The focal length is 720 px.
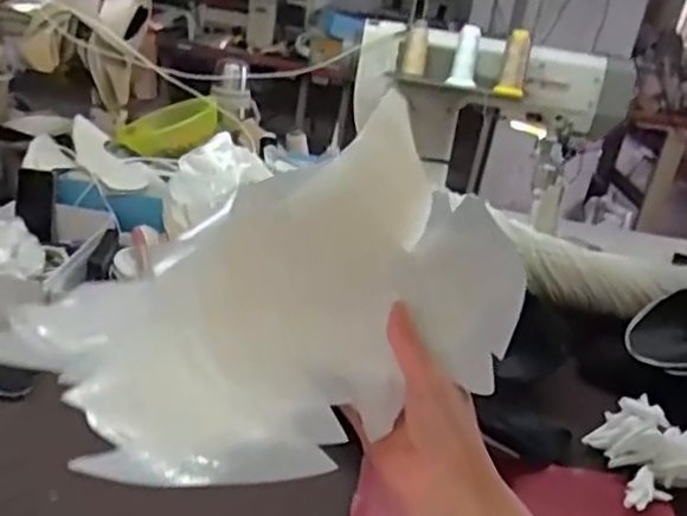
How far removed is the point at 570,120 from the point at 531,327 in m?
0.587

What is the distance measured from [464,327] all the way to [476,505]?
119 millimetres

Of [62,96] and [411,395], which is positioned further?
[62,96]

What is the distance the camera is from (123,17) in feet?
5.108

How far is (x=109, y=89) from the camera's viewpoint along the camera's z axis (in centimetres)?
159.6

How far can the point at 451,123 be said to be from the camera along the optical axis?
1578 millimetres

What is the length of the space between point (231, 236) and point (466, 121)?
1.155 metres

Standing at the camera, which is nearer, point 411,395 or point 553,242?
point 411,395

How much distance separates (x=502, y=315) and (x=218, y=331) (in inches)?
7.27

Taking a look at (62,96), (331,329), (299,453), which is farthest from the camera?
(62,96)

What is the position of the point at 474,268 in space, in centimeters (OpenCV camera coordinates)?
(8.8, 0.7, 48.4)

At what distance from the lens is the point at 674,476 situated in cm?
98.0

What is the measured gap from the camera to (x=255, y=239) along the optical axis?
1.588 ft

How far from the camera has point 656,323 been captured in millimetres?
1246

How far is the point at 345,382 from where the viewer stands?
435 mm

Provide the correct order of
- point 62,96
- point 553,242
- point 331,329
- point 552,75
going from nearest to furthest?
point 331,329 → point 553,242 → point 552,75 → point 62,96

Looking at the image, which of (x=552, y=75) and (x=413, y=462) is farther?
(x=552, y=75)

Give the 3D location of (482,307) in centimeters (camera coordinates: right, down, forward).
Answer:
(9.0, 3.2, 46.4)

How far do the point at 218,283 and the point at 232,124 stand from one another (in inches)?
49.40

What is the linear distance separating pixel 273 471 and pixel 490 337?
0.534 ft

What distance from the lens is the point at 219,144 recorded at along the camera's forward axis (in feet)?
4.328

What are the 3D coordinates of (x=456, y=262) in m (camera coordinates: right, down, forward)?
(0.077, 0.003, 0.488)

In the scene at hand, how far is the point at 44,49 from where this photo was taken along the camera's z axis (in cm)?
152.8
